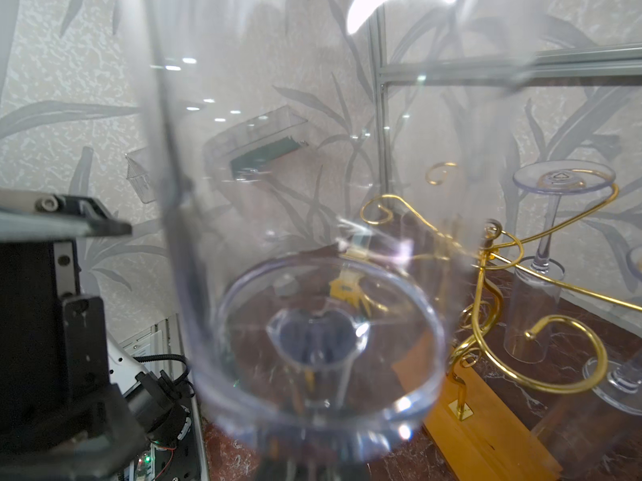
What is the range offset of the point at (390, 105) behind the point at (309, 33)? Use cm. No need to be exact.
roughly 12 cm
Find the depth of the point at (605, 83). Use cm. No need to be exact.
roughly 42 cm
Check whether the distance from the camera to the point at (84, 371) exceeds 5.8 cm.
yep
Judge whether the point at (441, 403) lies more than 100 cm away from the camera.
nope
